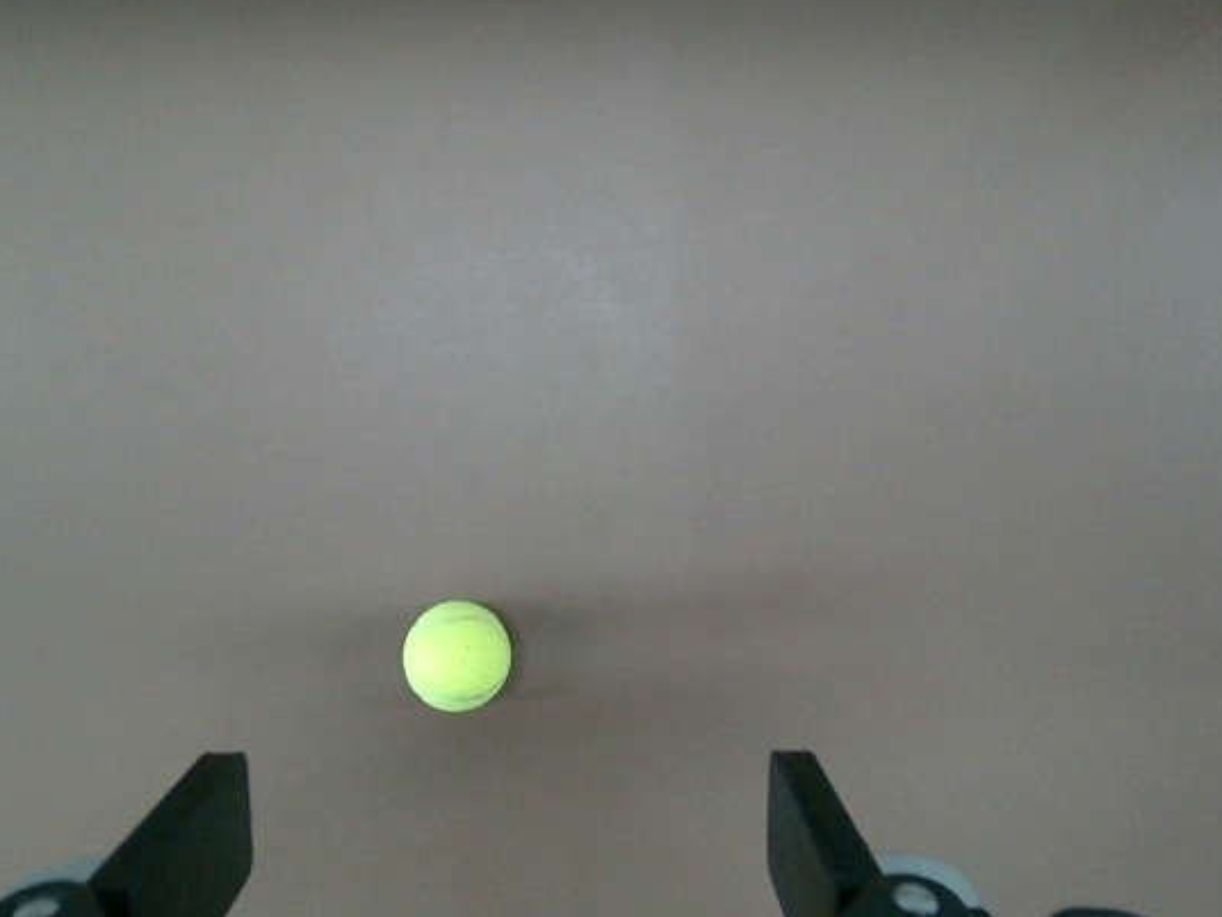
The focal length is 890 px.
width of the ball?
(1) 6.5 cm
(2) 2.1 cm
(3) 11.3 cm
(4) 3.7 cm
(1) 6.5 cm
